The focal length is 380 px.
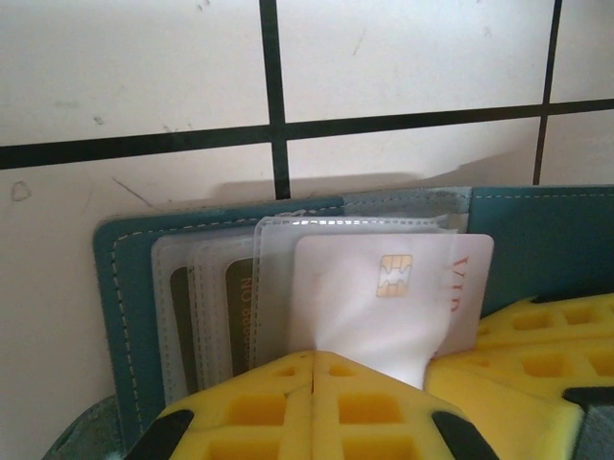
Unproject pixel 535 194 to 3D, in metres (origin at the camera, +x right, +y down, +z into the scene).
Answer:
(0.068, -0.011, 0.111)

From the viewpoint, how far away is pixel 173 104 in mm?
76

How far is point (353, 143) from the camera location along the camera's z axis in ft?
0.321

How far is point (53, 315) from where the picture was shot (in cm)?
7.6

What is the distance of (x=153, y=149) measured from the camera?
77mm

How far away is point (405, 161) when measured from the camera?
107 millimetres

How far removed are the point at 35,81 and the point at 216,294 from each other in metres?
0.051

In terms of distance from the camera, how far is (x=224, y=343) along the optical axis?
85mm

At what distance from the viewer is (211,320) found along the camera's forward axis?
83 mm

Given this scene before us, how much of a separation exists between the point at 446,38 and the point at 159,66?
0.250 feet

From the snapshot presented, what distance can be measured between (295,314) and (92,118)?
0.058 metres

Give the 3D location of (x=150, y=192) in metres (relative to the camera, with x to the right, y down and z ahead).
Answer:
(-0.032, -0.008, 0.079)

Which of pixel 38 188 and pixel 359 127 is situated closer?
pixel 38 188

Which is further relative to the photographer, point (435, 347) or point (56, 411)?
point (435, 347)

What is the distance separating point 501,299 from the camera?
0.388ft

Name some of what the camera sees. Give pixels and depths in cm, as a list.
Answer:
- white credit card [384, 298]: 9.6 cm

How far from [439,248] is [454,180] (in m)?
0.031

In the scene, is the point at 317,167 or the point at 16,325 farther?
the point at 317,167
